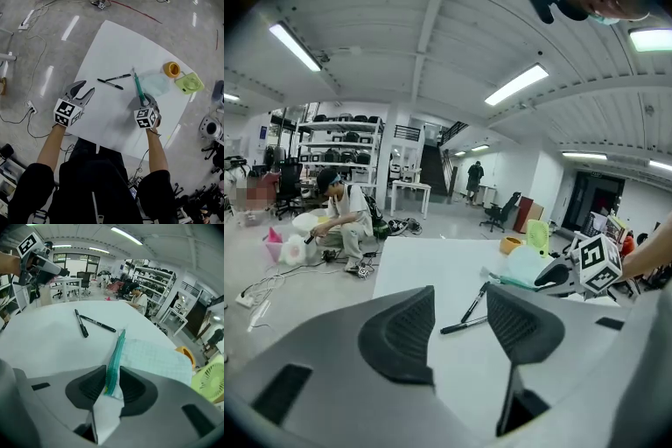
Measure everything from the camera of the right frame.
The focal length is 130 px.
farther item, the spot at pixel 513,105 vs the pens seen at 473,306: The spot at pixel 513,105
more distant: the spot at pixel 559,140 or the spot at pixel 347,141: The spot at pixel 559,140
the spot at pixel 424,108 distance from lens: 2.54 m
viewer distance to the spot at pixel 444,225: 2.81 m
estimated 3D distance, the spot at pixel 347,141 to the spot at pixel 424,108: 1.89 m
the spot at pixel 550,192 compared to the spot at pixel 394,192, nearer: The spot at pixel 394,192
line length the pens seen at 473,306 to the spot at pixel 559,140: 4.47 m
